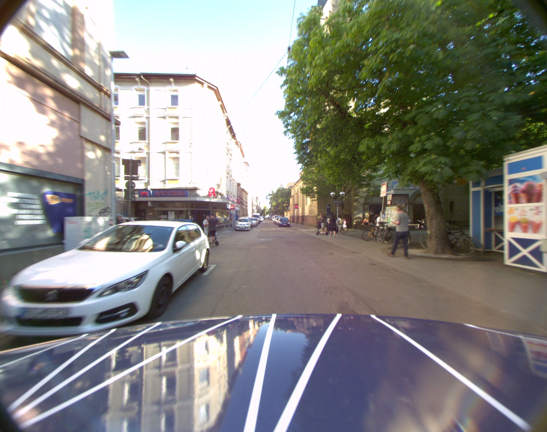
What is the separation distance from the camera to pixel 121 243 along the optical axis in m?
4.36

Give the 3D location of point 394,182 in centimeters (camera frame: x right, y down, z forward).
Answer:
(434, -128, 693)

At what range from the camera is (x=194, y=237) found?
5.19 m

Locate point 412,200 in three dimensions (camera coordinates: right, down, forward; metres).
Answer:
(16.78, -2.12, 23.45)

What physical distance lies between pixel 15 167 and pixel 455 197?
116 feet

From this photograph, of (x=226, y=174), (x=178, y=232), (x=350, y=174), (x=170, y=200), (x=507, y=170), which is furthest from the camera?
(x=226, y=174)

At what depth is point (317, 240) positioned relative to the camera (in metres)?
13.3

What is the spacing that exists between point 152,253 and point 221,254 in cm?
519

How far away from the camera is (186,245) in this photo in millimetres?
4432

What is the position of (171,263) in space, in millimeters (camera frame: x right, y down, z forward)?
(-1931, 853, 3597)

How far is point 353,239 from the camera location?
13861mm

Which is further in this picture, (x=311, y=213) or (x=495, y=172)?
(x=311, y=213)

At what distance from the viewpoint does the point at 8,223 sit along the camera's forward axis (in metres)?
4.27

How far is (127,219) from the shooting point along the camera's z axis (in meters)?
8.48

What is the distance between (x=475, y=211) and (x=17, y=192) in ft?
46.1

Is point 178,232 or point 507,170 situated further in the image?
point 507,170

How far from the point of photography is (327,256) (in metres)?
8.04

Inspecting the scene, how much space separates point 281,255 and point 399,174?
214 inches

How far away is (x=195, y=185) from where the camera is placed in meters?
18.7

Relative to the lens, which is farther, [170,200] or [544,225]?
[170,200]

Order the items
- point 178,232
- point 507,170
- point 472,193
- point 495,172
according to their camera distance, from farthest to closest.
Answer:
1. point 472,193
2. point 495,172
3. point 507,170
4. point 178,232

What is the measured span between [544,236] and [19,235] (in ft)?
40.2

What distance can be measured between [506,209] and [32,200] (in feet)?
40.1
